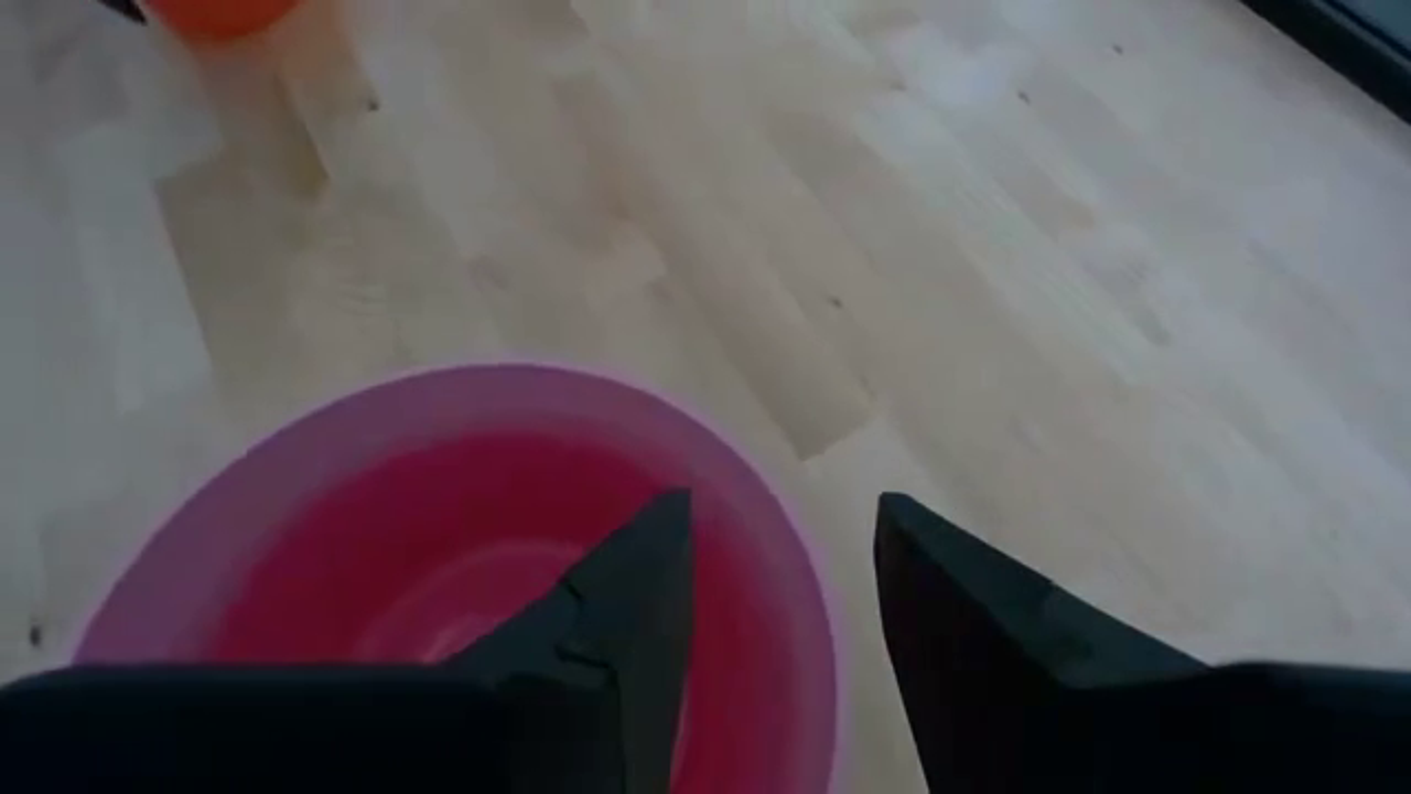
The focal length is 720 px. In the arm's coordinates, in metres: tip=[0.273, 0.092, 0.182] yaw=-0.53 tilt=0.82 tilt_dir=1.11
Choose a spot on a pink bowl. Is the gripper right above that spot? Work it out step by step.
Pink bowl: pixel (413, 508)
Where the gripper would land: (777, 599)
Gap right in the picture ~ -0.095 m
Gap up in the picture ~ 0.028 m
Picture right, in the arm's axes = (cos(yaw), sin(yaw)) = (cos(-0.53), sin(-0.53)) = (0.863, -0.506)
Picture up, in the arm's axes = (-sin(yaw), cos(yaw)) = (0.506, 0.863)
Move = gap right * picture right + gap up * picture up = -0.095 * (0.863, -0.506) + 0.028 * (0.506, 0.863) = (-0.068, 0.072) m
Target = tip + move = (0.273, 0.092) + (-0.068, 0.072) = (0.205, 0.164) m
Distance to move = sqrt((-0.068)**2 + 0.072**2) = 0.099 m
Lined up (within 0.02 m)? 0.099 >= 0.02, so no
